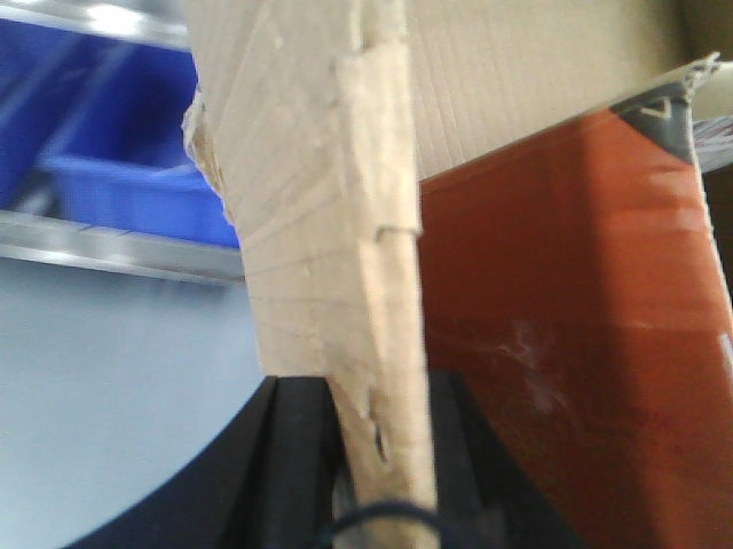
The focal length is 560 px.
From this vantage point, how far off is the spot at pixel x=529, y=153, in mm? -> 164 millimeters from the camera.
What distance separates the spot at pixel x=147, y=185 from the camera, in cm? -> Depth: 87.2 centimeters.
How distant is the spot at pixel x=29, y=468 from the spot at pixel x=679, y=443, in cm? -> About 114.3 centimeters.
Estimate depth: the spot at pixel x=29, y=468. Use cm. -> I'd say 100.7 centimeters.
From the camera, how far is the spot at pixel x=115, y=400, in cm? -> I'd estimate 100.2 centimeters.
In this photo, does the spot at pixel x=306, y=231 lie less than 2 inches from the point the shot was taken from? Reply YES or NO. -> NO
